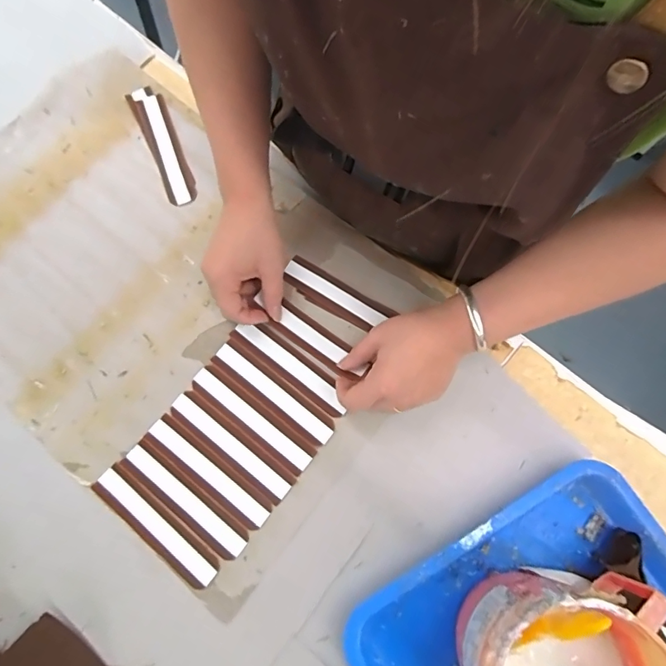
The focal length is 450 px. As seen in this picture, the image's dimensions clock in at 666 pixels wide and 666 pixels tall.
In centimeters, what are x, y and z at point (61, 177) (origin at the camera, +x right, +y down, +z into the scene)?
(-30.4, -17.4, 50.1)

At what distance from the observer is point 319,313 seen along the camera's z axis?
46.6cm

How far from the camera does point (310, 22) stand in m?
0.221

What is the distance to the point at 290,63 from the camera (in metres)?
0.257

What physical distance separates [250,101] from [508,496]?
16.37 inches

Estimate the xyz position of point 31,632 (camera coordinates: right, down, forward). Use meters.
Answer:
(-0.248, 0.246, 0.368)

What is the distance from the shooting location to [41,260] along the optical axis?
478mm

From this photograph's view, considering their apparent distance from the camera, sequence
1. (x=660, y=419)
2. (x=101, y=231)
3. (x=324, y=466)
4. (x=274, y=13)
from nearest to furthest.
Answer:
(x=274, y=13), (x=324, y=466), (x=101, y=231), (x=660, y=419)

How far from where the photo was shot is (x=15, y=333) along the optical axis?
0.460 metres

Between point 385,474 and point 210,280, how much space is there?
24.3cm

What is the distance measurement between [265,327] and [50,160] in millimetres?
321

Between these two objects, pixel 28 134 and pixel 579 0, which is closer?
pixel 579 0

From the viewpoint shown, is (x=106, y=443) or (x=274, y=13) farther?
(x=106, y=443)

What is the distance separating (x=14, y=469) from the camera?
1.453 ft

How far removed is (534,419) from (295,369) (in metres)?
0.240

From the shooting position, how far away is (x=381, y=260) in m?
0.462

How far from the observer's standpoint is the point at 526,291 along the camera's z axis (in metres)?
0.338

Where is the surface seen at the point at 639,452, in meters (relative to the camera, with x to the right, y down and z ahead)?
(0.290, 0.113, 0.424)

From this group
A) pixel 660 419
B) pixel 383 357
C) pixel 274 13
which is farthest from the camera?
pixel 660 419

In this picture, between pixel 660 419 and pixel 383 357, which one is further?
pixel 660 419

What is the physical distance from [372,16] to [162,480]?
15.90 inches

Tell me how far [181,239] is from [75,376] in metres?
0.176

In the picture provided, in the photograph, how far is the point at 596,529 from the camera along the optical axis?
0.402 metres
